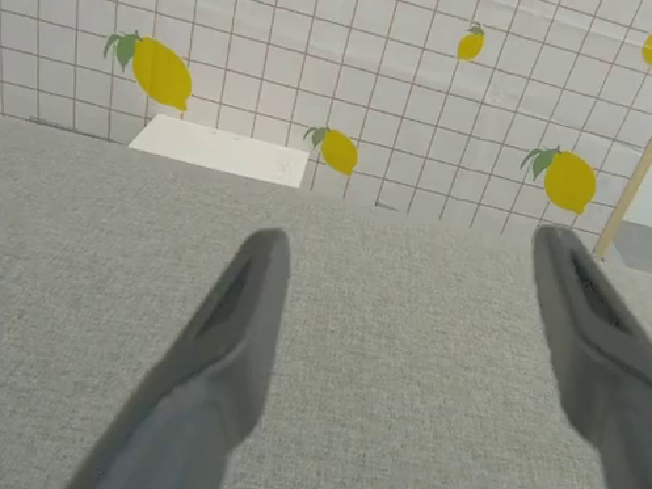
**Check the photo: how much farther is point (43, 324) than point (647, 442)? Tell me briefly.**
From the camera, point (43, 324) is more distant than point (647, 442) by 194 millimetres.

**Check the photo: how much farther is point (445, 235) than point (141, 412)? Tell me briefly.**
From the camera, point (445, 235) is more distant than point (141, 412) by 329 millimetres.

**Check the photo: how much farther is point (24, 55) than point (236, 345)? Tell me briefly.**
From the camera, point (24, 55) is more distant than point (236, 345) by 802 millimetres.

